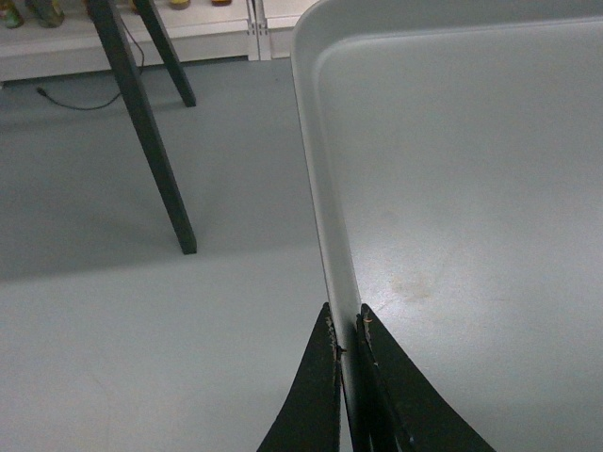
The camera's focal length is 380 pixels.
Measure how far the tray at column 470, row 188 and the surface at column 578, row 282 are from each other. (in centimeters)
4.1cm
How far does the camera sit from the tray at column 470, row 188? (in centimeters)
12.1cm
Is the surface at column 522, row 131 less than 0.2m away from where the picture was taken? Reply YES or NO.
YES
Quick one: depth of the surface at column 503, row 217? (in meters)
0.115m
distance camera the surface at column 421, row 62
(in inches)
5.8in
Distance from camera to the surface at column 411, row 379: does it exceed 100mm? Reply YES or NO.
NO
